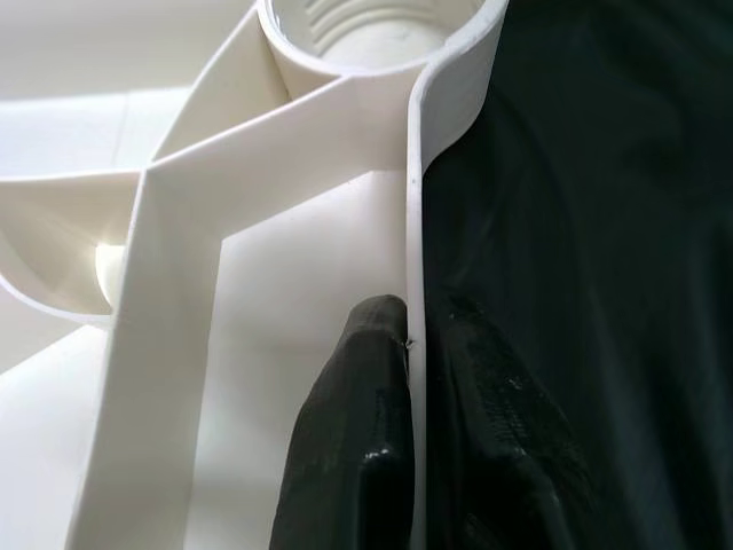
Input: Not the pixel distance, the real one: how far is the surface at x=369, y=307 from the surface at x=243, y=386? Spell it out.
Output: Seven centimetres.
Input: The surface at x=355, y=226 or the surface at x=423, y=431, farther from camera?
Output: The surface at x=355, y=226.
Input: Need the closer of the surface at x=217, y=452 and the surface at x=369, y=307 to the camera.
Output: The surface at x=369, y=307.
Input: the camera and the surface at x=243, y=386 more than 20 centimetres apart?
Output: No.
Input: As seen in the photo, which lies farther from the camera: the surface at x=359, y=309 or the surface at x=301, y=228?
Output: The surface at x=301, y=228.
